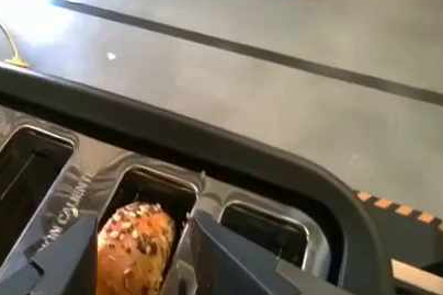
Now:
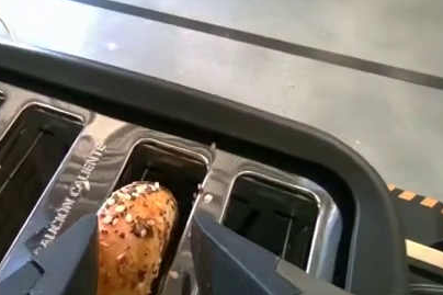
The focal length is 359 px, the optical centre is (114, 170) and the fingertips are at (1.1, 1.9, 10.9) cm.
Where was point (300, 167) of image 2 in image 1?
[290, 198]
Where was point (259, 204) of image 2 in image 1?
[249, 232]
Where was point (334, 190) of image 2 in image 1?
[323, 222]
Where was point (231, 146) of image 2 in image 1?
[222, 175]
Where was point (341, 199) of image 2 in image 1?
[330, 230]
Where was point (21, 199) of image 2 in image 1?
[10, 221]
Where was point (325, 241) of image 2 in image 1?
[313, 274]
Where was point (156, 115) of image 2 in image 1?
[147, 142]
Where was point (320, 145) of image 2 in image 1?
[310, 177]
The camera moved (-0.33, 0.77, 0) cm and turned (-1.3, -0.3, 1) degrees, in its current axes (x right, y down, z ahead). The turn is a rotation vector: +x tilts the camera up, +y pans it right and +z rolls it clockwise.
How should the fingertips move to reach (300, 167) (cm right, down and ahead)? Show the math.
Match in image 1: (290, 198)
Lens distortion: small
Corrected for the turn = (290, 198) rotated by (1.3, 0.3, -1) degrees = (292, 187)
Disparity in y = 187 - 167 = 20 px
Pixels from centre = 187 - 170 = 17 px
Depth = (focal length · move down - pixels from centre · move ahead) / disparity = (359 · 0.77 - 17 · 0) / 20 = (276.43 - 0) / 20 = 276.43 / 20 = 13.8 cm
Right of the camera = (x - centre x) · depth / focal length = (300 - 114) · 13.8 / 359 = 7.1 cm
Down from the camera = (y - centre y) · depth / focal length = (167 - 170) · 13.8 / 359 = -0.1 cm
Offset = (right, down, depth) - fingertips = (7.1, -0.1, 13.8) - (1.1, 1.9, 10.9) = (6.0, -2.0, 2.9) cm
Between the fingers? no
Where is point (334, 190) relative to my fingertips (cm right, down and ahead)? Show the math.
Match in image 1: (323, 222)
Lens distortion: small
Corrected for the turn = (323, 222) rotated by (1.3, 0.3, -1) degrees = (326, 210)
Disparity in y = 210 - 190 = 20 px
Pixels from centre = 210 - 170 = 40 px
Depth = (focal length · move down - pixels from centre · move ahead) / disparity = (359 · 0.77 - 40 · 0) / 20 = (276.43 - 0) / 20 = 276.43 / 20 = 13.8 cm
Right of the camera = (x - centre x) · depth / focal length = (334 - 114) · 13.8 / 359 = 8.5 cm
Down from the camera = (y - centre y) · depth / focal length = (190 - 170) · 13.8 / 359 = 0.8 cm
Offset = (right, down, depth) - fingertips = (8.5, 0.8, 13.8) - (1.1, 1.9, 10.9) = (7.4, -1.1, 2.9) cm
Between the fingers? no
